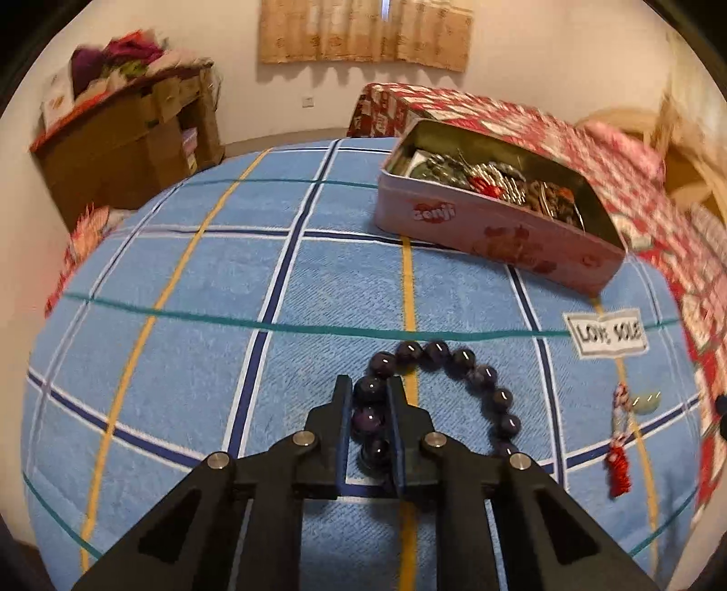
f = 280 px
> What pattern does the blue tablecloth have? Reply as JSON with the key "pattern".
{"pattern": "checked"}
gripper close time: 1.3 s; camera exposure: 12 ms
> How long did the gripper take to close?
The gripper took 1.3 s to close.
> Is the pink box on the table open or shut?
Open at the top
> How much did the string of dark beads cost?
The photo doesn't show what the dark beads cost, so I can't tell.
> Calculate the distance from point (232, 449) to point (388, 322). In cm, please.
10.2 cm.
